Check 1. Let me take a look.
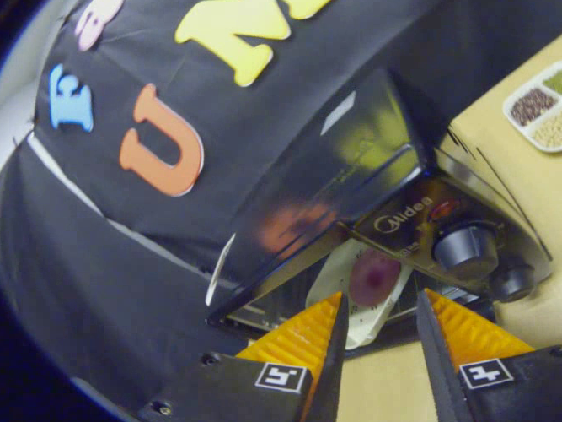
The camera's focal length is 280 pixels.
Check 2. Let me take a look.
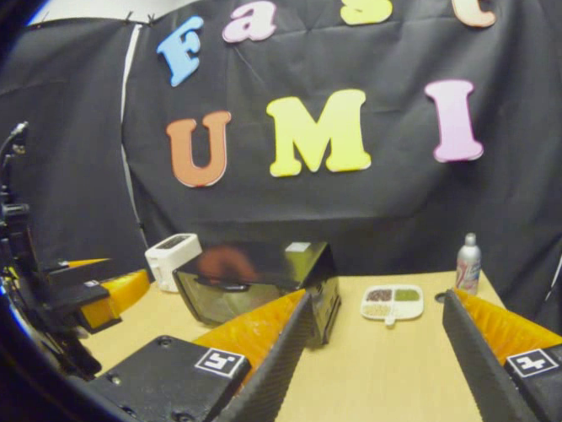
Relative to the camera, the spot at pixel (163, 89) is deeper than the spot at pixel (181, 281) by 47.4 centimetres.
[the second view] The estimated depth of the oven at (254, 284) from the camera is 52.0 centimetres.
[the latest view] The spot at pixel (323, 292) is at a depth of 57.4 centimetres.
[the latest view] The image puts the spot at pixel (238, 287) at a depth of 53.9 centimetres.
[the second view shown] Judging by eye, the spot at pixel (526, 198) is 57.6 centimetres from the camera.
